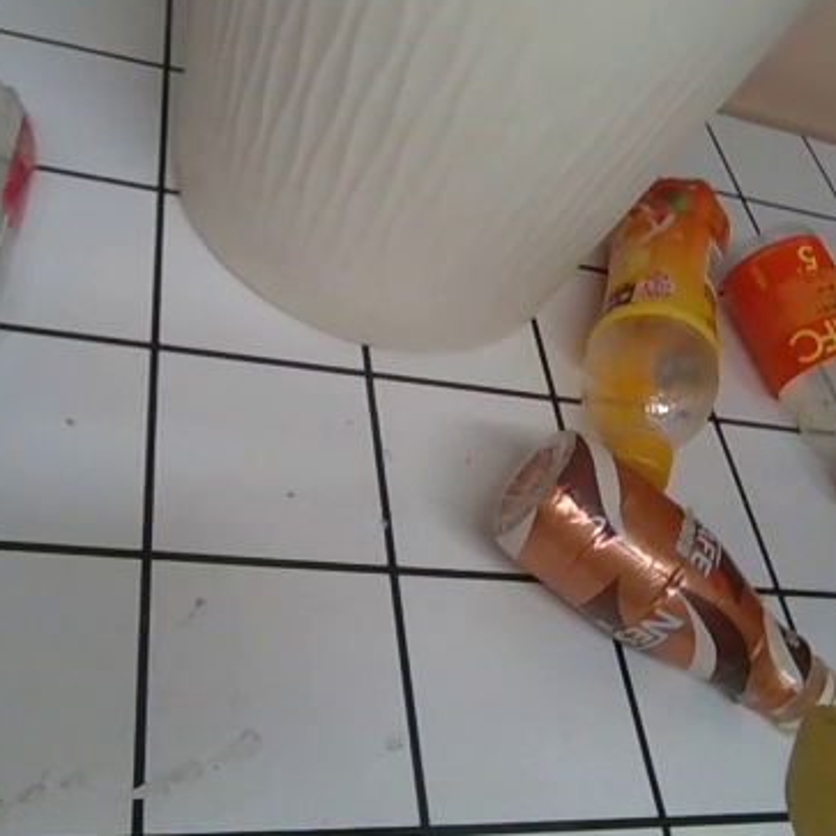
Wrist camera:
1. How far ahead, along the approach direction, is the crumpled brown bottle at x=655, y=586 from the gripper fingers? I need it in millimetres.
216 millimetres
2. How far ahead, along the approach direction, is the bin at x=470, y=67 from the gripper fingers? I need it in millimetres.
255 millimetres
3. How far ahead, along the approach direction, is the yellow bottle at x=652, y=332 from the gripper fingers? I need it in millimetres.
339 millimetres
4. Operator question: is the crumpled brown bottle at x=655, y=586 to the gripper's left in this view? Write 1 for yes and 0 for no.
0
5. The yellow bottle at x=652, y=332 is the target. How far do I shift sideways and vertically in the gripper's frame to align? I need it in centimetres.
right 14.1 centimetres, down 8.5 centimetres
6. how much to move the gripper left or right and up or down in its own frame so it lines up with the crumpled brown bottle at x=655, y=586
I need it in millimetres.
right 115 millimetres, down 141 millimetres
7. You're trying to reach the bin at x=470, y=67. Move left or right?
right
